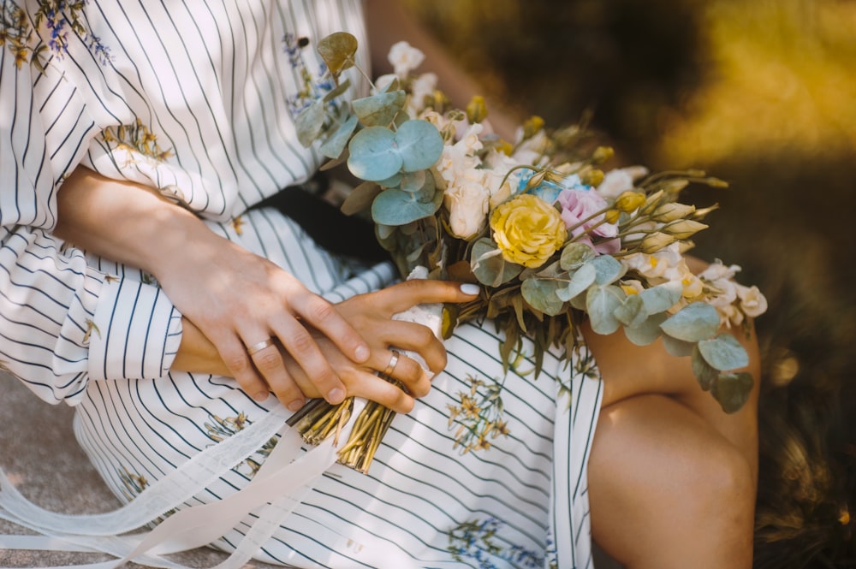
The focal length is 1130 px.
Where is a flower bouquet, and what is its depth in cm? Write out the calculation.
Position in the image: (523, 232)
Endpoints: (297, 122), (746, 352)
Size in pixels = sqrt((746 - 297)**2 + (352 - 122)**2) = 504 px
Actual size ~ 37.0 cm
Depth = focal length * actual size / size in pixels = 1130 * 37.0 / 504 = 83.0 cm
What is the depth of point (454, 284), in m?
0.85
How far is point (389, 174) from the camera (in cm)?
80.0
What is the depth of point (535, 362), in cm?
86.9
